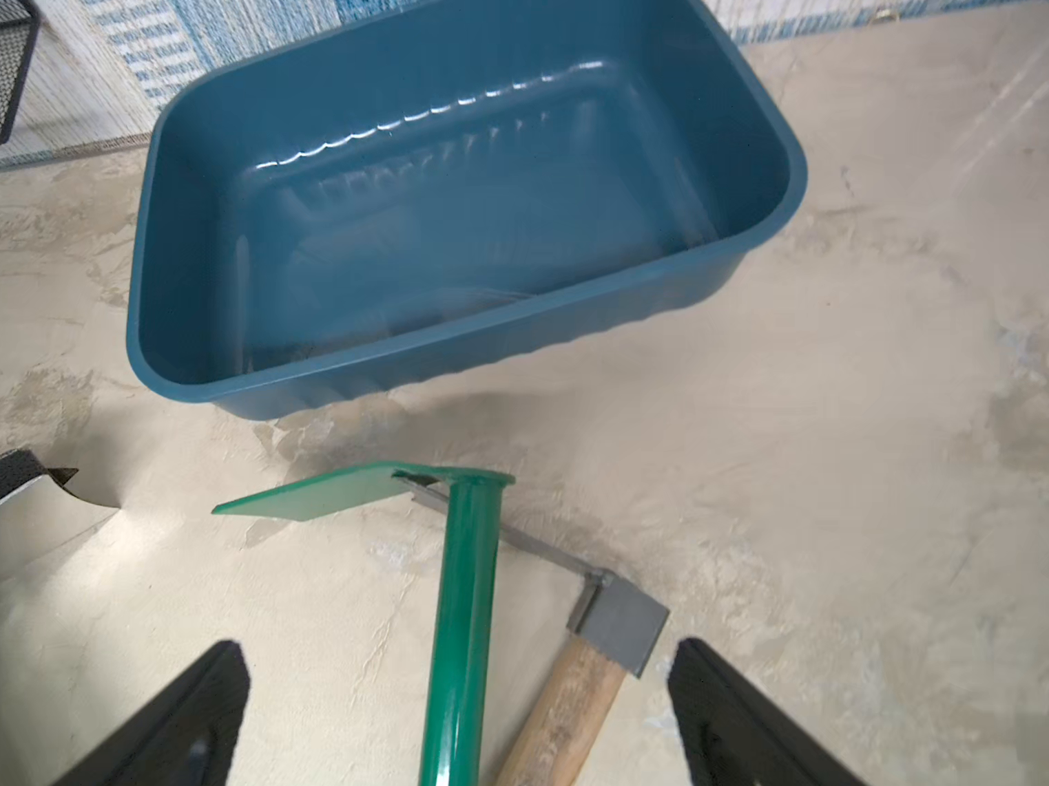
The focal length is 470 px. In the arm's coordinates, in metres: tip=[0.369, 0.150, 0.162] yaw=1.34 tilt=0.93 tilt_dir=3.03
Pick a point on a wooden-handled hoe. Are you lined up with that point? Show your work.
Wooden-handled hoe: at (561, 729)
Going straight down, the gripper lands at: (508, 663)
Error right in the picture ≈ 0.023 m
Error up in the picture ≈ -0.022 m
Picture right, in the arm's axes = (cos(yaw), sin(yaw)) = (cos(1.34), sin(1.34)) = (0.229, 0.973)
Picture up, in the arm's axes = (-sin(yaw), cos(yaw)) = (-0.973, 0.229)
Move = error right × picture right + error up × picture up = 0.023 × (0.229, 0.973) + (-0.022) × (-0.973, 0.229) = (0.027, 0.017) m
New position = tip + move = (0.369, 0.150) + (0.027, 0.017) = (0.396, 0.167) m
Distance to move = √(0.027² + 0.017²) = 0.032 m
Lined up (within 0.02 m)? 0.032 ≥ 0.02, so no
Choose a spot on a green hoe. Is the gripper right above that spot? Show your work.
Green hoe: at (463, 645)
Going straight down, the gripper lands at: (508, 663)
Error right in the picture ≈ -0.014 m
Error up in the picture ≈ 0.007 m
Picture right, in the arm's axes = (cos(yaw), sin(yaw)) = (cos(1.34), sin(1.34)) = (0.229, 0.973)
Picture up, in the arm's axes = (-sin(yaw), cos(yaw)) = (-0.973, 0.229)
Move = error right × picture right + error up × picture up = -0.014 × (0.229, 0.973) + 0.007 × (-0.973, 0.229) = (-0.010, -0.012) m
New position = tip + move = (0.369, 0.150) + (-0.010, -0.012) = (0.359, 0.138) m
Distance to move = √((-0.010)² + (-0.012)²) = 0.016 m
Lined up (within 0.02 m)? 0.016 < 0.02, so yes
